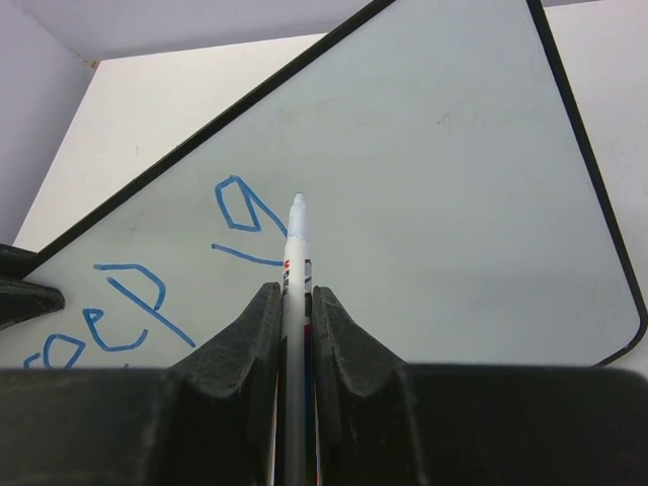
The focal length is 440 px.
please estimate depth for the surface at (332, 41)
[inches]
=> 8.8
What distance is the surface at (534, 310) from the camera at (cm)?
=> 30.9
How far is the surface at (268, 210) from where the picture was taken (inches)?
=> 9.5
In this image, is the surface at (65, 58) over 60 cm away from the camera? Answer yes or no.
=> Yes.
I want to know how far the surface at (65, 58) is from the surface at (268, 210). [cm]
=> 76.8
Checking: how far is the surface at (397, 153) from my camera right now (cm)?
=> 24.8
